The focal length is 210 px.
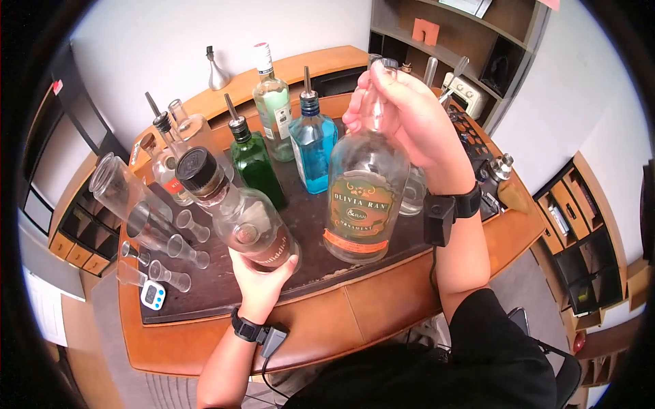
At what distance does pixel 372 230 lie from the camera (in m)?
0.22

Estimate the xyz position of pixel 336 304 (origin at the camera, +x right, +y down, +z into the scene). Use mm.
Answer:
(-3, 169, 361)

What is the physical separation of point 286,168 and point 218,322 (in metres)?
0.40

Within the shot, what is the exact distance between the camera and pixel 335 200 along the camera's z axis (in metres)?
0.23

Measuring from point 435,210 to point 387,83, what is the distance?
0.13 meters

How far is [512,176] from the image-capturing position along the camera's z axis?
49.3cm

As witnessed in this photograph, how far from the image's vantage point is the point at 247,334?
10.74 inches

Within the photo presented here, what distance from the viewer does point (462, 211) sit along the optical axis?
214 millimetres

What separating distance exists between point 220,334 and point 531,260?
1.88 metres

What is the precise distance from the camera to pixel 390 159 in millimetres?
211

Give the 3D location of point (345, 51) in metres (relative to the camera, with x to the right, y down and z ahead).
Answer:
(0.062, -1.273, 1.308)

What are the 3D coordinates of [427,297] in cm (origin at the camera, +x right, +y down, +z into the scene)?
(17.3, 16.5, 35.9)

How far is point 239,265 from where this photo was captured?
0.28 m

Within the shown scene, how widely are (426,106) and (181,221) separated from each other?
1.515 ft

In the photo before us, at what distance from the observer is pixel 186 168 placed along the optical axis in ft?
0.39

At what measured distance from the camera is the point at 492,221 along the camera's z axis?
16.78 inches
